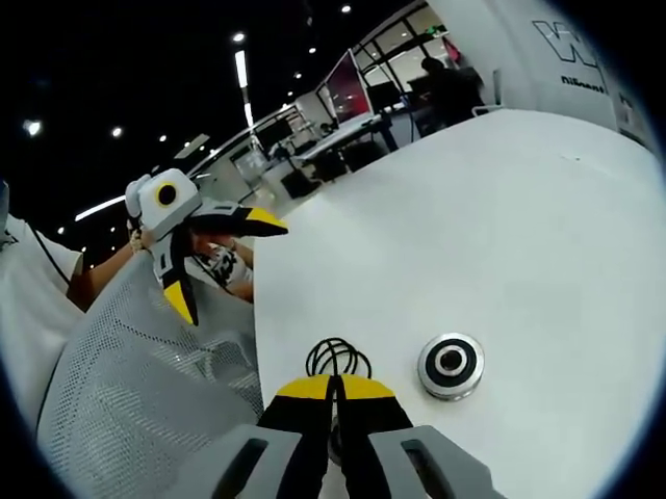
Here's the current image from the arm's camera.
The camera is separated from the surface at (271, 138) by 102 inches.
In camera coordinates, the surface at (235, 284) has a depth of 27 inches.
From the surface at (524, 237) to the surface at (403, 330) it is 6 inches.
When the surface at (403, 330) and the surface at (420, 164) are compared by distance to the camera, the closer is the surface at (403, 330).
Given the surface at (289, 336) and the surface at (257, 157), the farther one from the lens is the surface at (257, 157).
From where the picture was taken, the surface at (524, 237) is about 6 inches away.
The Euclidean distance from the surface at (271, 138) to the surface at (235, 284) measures 105 inches.
